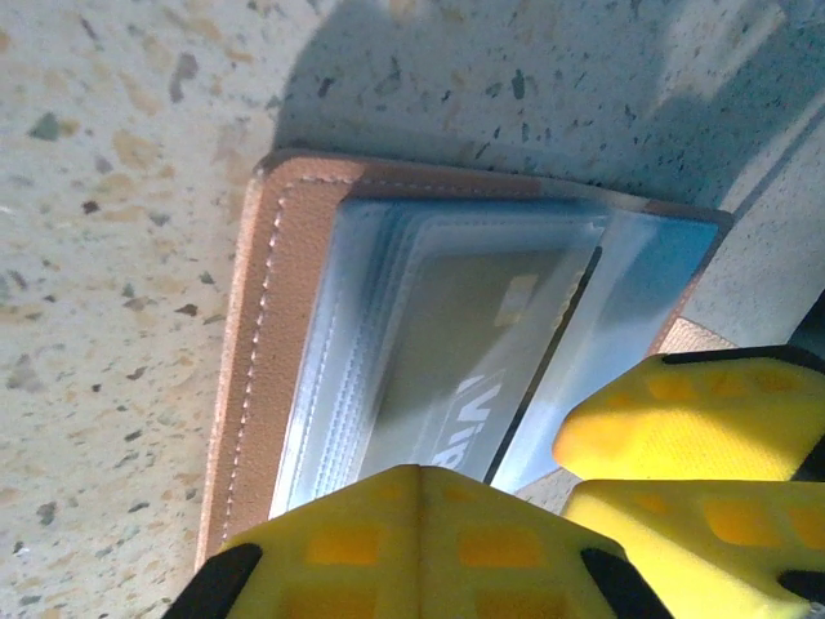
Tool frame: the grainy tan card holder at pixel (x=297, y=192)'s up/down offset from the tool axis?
5.7 cm up.

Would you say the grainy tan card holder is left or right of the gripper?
The grainy tan card holder? left.

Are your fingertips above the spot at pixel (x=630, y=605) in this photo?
Yes.

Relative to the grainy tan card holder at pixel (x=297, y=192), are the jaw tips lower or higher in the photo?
In the photo, the jaw tips appear lower than the grainy tan card holder at pixel (x=297, y=192).

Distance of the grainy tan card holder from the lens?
Close to 6.5 cm.

